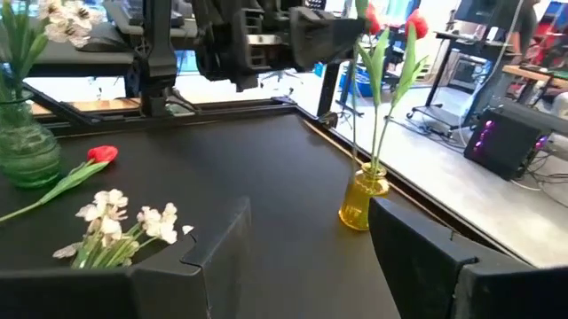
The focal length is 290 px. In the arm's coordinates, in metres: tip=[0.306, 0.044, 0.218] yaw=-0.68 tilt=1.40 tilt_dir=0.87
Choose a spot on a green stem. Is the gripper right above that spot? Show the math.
Green stem: pixel (36, 204)
Going straight down, the gripper lands: below the image
Error right in the image: about -0.330 m
Error up in the image: about 0.217 m
Image right, in the arm's axes = (cos(yaw), sin(yaw)) = (cos(-0.68), sin(-0.68)) = (0.778, -0.629)
Image up, in the arm's axes = (-sin(yaw), cos(yaw)) = (0.629, 0.778)
Move = error right * image right + error up * image up = -0.330 * (0.778, -0.629) + 0.217 * (0.629, 0.778) = (-0.120, 0.376) m
Target = tip + move = (0.306, 0.044) + (-0.120, 0.376) = (0.186, 0.420) m
Length of the move = sqrt((-0.120)^2 + 0.376^2) = 0.395 m
Lined up (within 0.02 m)? 0.395 >= 0.02, so no
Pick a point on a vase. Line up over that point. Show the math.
Vase: pixel (367, 186)
Going straight down, the gripper lands: below the image
Error right in the image: about 0.117 m
Error up in the image: about 0.245 m
Image right, in the arm's axes = (cos(yaw), sin(yaw)) = (cos(-0.68), sin(-0.68)) = (0.778, -0.629)
Image up, in the arm's axes = (-sin(yaw), cos(yaw)) = (0.629, 0.778)
Move = error right * image right + error up * image up = 0.117 * (0.778, -0.629) + 0.245 * (0.629, 0.778) = (0.245, 0.117) m
Target = tip + move = (0.306, 0.044) + (0.245, 0.117) = (0.551, 0.161) m
Length of the move = sqrt(0.245^2 + 0.117^2) = 0.272 m
Lined up before moving (within 0.02 m)? 0.272 >= 0.02, so no
